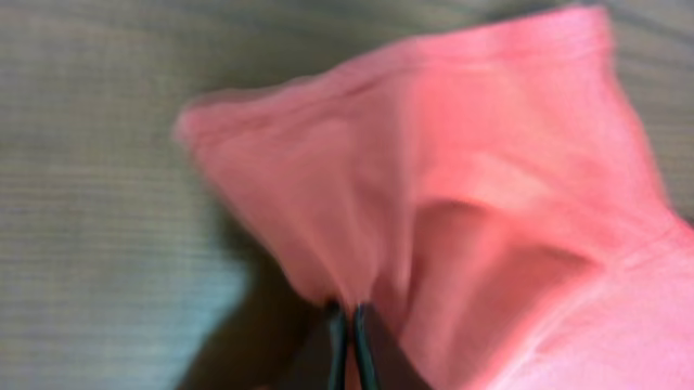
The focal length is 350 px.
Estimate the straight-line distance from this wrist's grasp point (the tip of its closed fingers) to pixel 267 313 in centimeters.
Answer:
7.1

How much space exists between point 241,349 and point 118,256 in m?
0.07

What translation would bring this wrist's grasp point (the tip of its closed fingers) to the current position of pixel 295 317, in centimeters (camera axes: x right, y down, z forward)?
(-2.2, 1.9, 5.7)

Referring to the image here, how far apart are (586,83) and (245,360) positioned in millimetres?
206

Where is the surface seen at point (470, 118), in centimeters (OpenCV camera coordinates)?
(5.3, -3.4, 15.4)

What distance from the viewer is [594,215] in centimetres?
17.8

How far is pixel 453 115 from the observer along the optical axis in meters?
0.15

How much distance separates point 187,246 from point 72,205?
0.154 ft

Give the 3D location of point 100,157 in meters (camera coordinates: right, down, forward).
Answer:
(-0.101, -0.015, 0.141)

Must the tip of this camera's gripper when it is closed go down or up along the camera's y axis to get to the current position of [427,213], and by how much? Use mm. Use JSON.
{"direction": "up", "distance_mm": 26}

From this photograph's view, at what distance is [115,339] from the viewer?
0.476 ft

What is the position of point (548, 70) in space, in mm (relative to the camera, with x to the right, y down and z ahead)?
(93, -58, 163)

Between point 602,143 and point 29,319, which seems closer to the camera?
point 29,319

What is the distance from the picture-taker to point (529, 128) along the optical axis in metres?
0.17

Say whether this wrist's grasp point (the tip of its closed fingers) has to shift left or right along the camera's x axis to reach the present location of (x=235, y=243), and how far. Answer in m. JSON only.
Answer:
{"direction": "left", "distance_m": 0.048}

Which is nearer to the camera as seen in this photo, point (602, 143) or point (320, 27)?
point (320, 27)

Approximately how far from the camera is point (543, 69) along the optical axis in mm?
162

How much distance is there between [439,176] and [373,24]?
7.4 cm

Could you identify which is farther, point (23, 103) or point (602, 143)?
point (602, 143)

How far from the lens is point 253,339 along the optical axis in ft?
0.51

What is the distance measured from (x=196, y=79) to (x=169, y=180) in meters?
0.04

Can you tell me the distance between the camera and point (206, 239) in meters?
0.15

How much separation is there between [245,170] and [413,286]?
8.4cm

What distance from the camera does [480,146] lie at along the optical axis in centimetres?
15.7

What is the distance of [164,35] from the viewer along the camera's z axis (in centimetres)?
14.3
